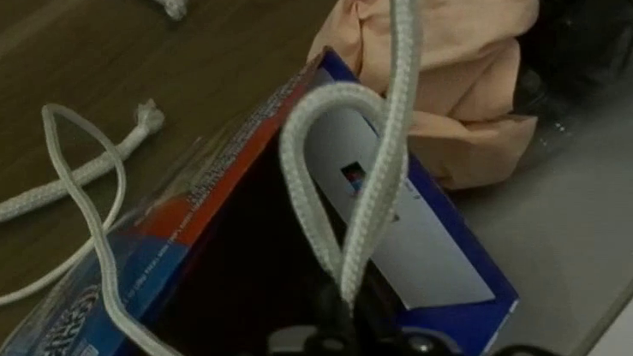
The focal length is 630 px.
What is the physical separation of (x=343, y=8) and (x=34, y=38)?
242 mm

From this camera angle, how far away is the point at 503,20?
0.498 m

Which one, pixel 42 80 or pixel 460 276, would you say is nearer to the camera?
pixel 460 276

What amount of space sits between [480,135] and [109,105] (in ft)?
0.965

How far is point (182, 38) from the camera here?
1.679ft

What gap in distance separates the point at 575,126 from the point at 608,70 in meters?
0.082

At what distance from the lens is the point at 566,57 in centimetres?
64.9

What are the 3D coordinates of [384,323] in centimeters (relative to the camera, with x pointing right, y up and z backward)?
(1.5, -3.3, -14.4)

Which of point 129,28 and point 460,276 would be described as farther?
point 129,28

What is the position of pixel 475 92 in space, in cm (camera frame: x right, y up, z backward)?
(12.3, 6.6, -52.9)

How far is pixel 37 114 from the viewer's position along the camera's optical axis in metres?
0.449

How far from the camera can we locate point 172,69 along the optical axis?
50.6 centimetres

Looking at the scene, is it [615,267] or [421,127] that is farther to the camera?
[421,127]

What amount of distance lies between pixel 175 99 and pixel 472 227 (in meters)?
0.292

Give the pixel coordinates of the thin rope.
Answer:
(403, 50)

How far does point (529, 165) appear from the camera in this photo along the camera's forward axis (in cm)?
63.1

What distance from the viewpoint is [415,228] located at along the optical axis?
350 millimetres

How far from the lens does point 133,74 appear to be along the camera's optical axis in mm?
489

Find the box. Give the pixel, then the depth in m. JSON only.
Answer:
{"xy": [157, 264], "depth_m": 0.276}
